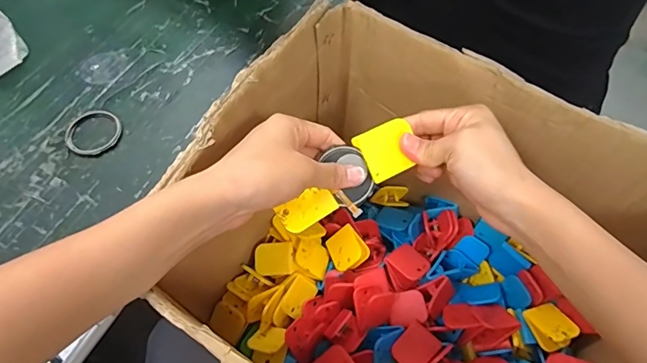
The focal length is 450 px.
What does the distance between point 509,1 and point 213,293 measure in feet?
1.338

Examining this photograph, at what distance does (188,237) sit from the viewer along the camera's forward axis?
264 millimetres

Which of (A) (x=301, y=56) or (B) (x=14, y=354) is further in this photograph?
(A) (x=301, y=56)

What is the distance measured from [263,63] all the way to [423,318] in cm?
29.8

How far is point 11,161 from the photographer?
0.384 metres

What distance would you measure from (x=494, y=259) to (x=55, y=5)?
1.845ft

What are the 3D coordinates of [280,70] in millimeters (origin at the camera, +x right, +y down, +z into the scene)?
(-35, -92, 374)

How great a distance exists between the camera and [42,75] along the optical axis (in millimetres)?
435

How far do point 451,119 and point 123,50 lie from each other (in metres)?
0.329

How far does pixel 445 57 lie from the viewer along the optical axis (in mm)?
371

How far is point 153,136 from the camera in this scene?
15.78 inches

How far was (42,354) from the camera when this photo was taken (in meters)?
0.233

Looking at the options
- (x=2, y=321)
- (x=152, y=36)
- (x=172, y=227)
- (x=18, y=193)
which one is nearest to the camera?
(x=2, y=321)

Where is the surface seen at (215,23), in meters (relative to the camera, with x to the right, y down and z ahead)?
(-0.115, -0.167, 0.477)

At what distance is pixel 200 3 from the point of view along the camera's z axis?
49.2 cm

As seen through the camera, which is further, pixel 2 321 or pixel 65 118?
pixel 65 118

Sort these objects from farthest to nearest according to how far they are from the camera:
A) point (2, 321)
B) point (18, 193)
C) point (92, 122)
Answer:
point (92, 122), point (18, 193), point (2, 321)

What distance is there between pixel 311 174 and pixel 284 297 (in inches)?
8.70

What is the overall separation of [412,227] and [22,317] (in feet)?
1.274

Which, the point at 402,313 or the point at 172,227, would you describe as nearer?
the point at 172,227

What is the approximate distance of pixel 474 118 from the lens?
0.316 m

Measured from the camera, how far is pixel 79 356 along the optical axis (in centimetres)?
31.5

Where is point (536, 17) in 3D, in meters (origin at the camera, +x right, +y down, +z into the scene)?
(0.206, -0.158, 0.436)
